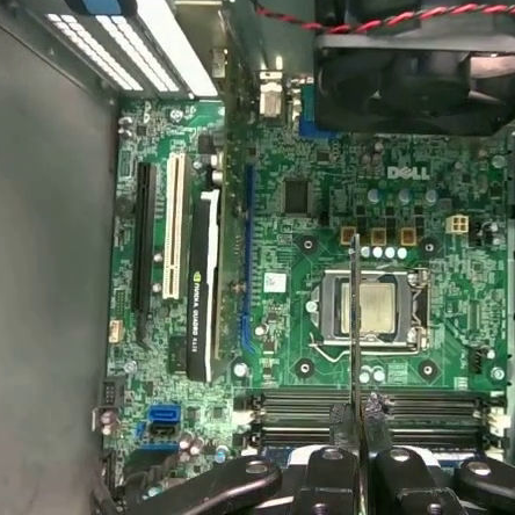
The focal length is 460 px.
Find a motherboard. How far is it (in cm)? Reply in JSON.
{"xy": [243, 207], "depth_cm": 25.4}
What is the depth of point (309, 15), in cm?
17.2
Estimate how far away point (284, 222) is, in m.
0.28
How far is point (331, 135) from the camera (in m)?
0.29
